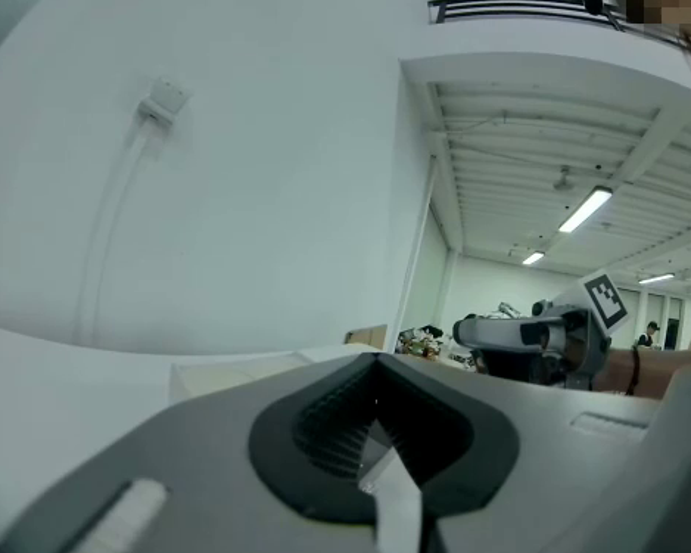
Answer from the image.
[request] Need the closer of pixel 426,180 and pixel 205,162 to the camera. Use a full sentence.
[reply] Measured from the camera, the closer of pixel 426,180 and pixel 205,162 is pixel 205,162.
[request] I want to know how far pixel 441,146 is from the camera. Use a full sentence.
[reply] The camera sees pixel 441,146 at a depth of 1.88 m.
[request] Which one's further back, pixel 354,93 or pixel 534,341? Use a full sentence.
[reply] Of pixel 354,93 and pixel 534,341, the more remote from the camera is pixel 354,93.
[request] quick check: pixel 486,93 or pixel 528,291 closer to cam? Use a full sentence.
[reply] Looking at pixel 486,93 and pixel 528,291, the camera sits closer to pixel 486,93.
